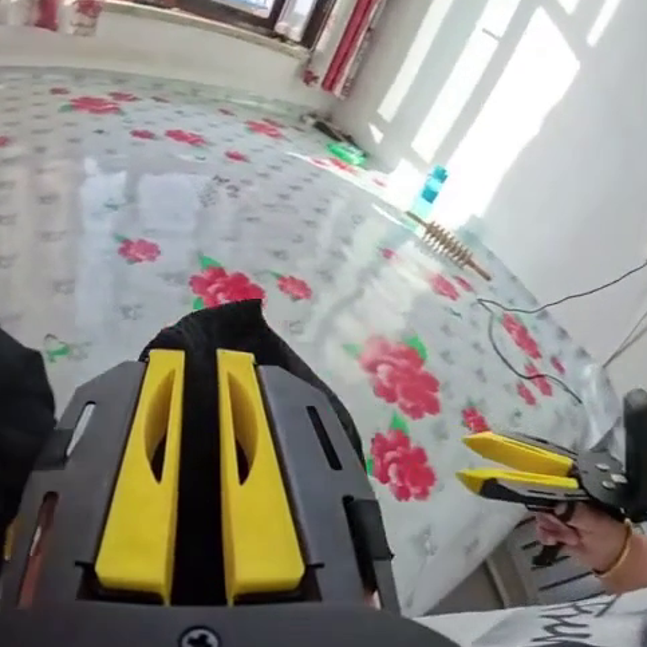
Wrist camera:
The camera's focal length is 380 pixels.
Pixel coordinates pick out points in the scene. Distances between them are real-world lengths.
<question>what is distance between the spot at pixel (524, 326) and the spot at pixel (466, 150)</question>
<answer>Best guess: 87.1 cm.</answer>
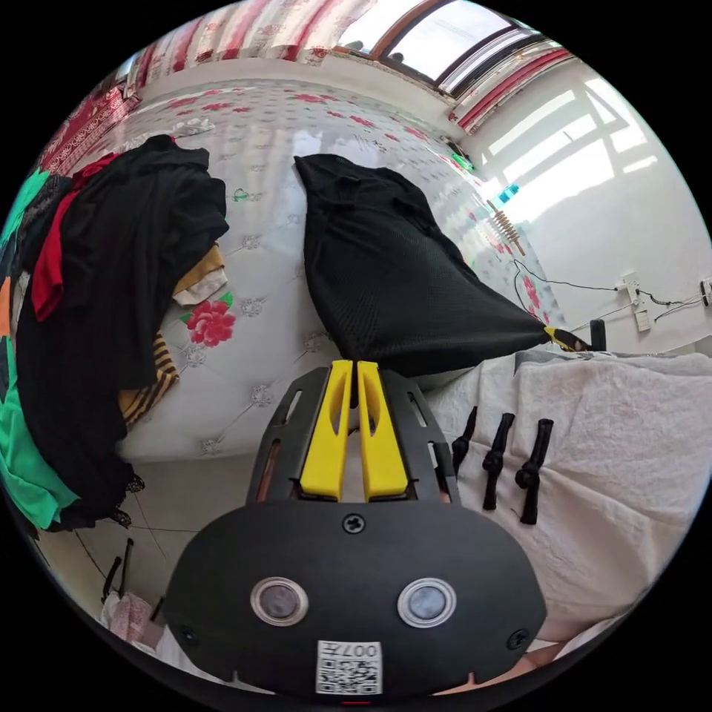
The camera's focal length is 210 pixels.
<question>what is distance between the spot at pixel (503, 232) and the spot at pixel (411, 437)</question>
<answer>Best guess: 159.9 cm.</answer>
